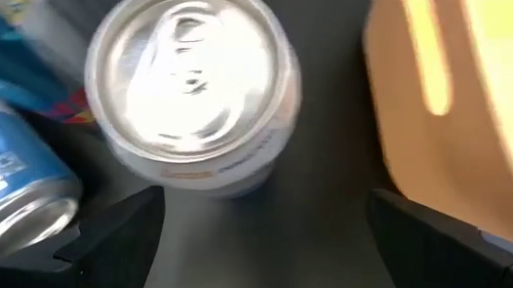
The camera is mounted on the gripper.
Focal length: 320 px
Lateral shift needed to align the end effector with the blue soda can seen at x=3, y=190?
About 12.1 centimeters to the left, I think.
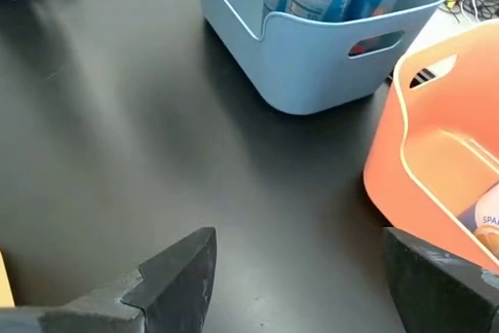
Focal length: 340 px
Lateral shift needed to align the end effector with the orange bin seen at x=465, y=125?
About 19.7 centimeters to the right, I think.
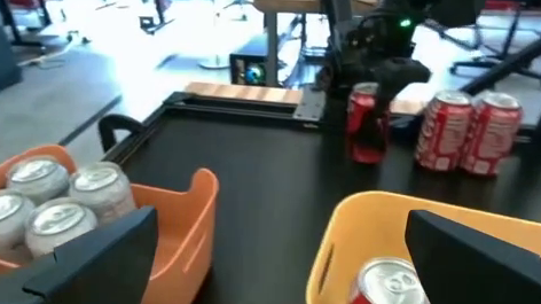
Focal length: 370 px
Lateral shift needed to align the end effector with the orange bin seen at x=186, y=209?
About 9.5 centimeters to the left, I think.
